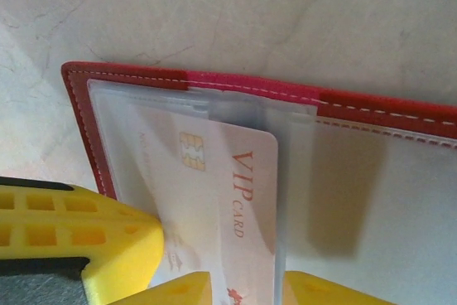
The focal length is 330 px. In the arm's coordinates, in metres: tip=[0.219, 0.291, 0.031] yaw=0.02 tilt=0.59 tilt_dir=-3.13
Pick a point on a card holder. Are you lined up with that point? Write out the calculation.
Card holder: pixel (395, 196)
Going straight down, the gripper lands at: (267, 262)
Error right in the picture ≈ 0.032 m
Error up in the picture ≈ 0.032 m
Picture right, in the arm's axes = (cos(yaw), sin(yaw)) = (cos(0.02), sin(0.02)) = (1.000, 0.020)
Picture up, in the arm's axes = (-sin(yaw), cos(yaw)) = (-0.020, 1.000)
Move = error right * picture right + error up * picture up = 0.032 * (1.000, 0.020) + 0.032 * (-0.020, 1.000) = (0.031, 0.033) m
Target = tip + move = (0.219, 0.291) + (0.031, 0.033) = (0.250, 0.324) m
Distance to move = sqrt(0.031^2 + 0.033^2) = 0.045 m
Lined up (within 0.02 m)? 0.045 >= 0.02, so no
